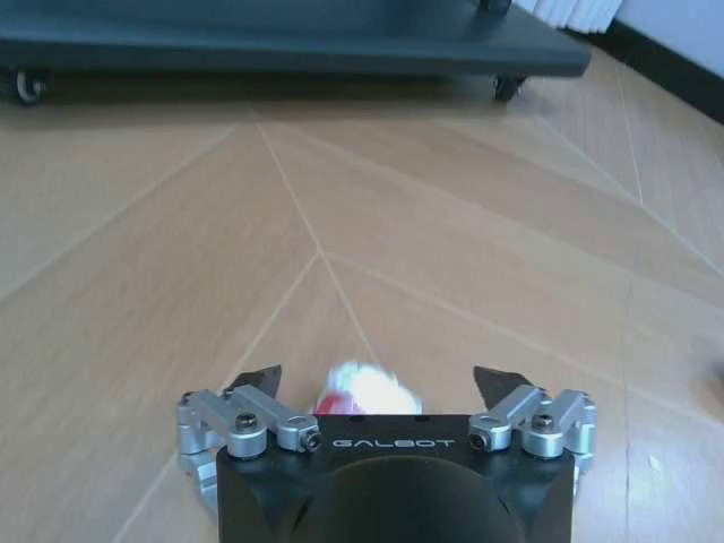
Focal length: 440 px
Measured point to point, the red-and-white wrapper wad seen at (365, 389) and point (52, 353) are 174 millimeters apart.
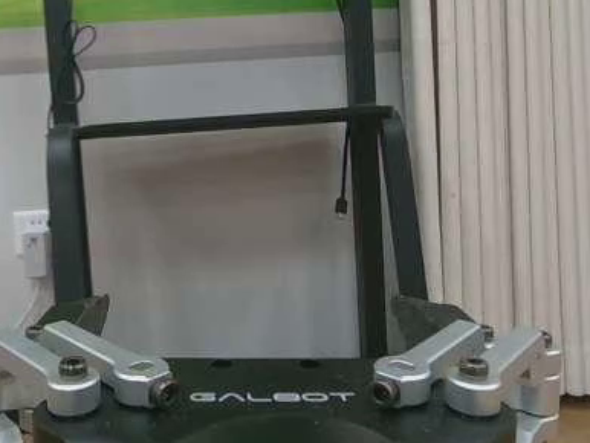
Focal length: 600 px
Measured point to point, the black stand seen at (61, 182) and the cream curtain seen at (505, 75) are 790 millimeters apart.
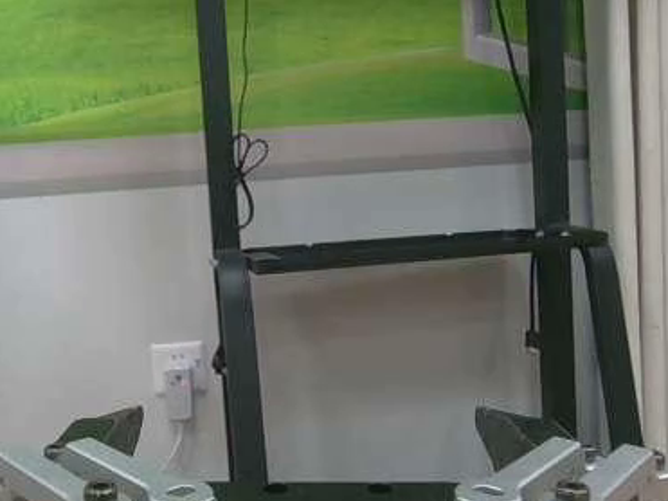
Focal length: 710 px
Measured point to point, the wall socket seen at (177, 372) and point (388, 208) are 444 millimeters apart.
